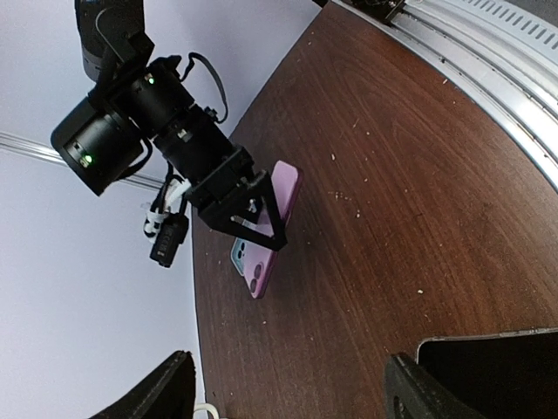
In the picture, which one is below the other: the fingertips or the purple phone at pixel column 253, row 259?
The fingertips.
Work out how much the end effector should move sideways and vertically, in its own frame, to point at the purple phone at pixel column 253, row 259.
39 mm to the left and 82 mm down.
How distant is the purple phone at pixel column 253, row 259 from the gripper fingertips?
Around 221 mm.
